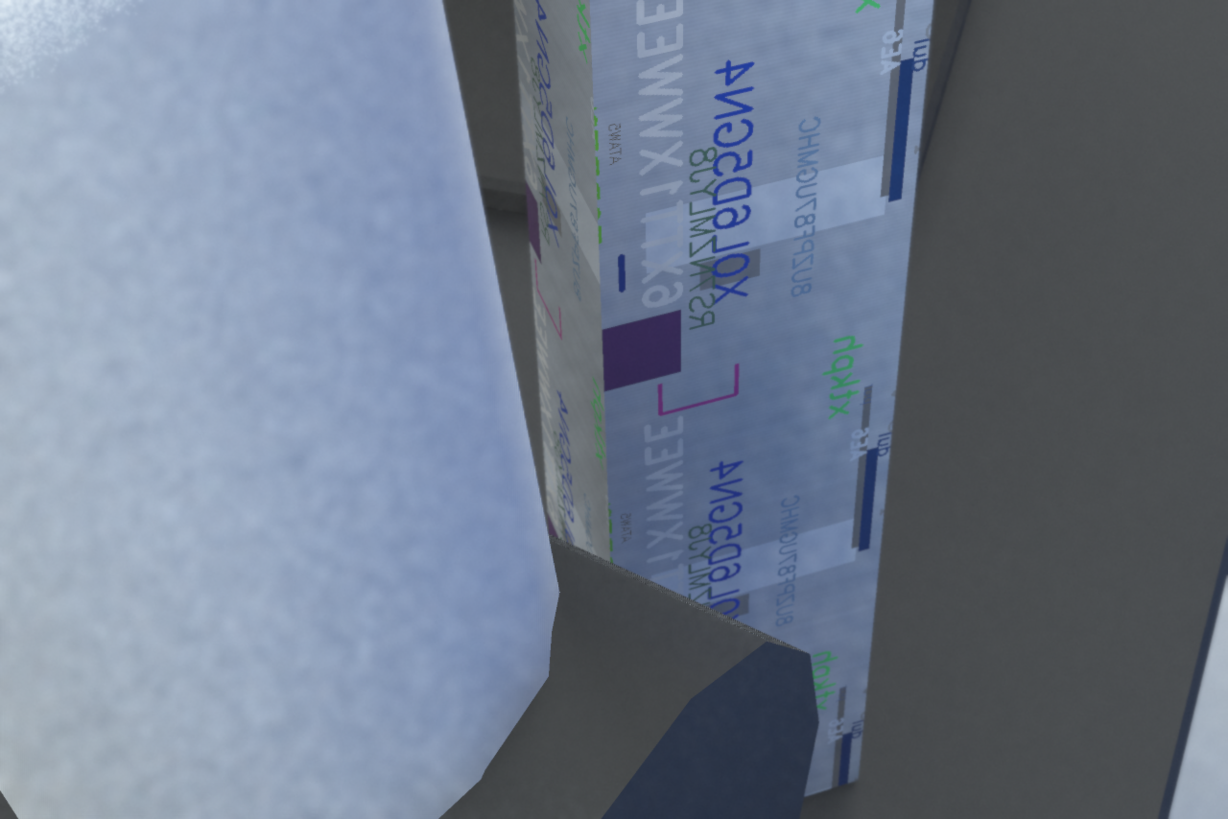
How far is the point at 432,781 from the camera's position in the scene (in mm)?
228

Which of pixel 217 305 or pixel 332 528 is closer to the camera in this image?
pixel 217 305

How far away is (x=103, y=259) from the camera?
156mm

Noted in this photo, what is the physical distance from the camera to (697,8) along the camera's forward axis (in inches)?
10.81

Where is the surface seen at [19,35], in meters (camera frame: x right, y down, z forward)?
(-0.038, -0.024, 0.139)

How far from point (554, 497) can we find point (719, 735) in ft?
0.410

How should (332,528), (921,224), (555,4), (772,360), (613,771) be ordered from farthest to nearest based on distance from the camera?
(921,224) > (772,360) > (555,4) > (613,771) > (332,528)

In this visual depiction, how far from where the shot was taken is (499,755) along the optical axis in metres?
0.236

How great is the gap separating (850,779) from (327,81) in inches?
10.84

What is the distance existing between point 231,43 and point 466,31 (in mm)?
427

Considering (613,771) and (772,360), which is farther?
(772,360)

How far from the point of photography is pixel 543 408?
36.4 centimetres

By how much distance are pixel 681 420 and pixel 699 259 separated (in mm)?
31

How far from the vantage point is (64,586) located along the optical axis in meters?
0.184

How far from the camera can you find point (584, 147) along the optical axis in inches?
11.42

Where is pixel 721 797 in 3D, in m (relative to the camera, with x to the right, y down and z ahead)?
(0.013, 0.047, 0.266)

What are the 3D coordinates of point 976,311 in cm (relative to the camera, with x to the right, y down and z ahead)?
(8.4, -2.3, 50.5)

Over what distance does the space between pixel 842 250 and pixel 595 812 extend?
0.365 ft

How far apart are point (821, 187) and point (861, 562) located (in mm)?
85

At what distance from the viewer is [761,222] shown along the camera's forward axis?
30.4 centimetres

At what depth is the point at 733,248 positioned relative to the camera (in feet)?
1.002

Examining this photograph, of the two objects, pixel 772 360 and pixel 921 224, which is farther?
pixel 921 224

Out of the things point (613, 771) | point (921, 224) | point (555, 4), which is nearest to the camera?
point (613, 771)
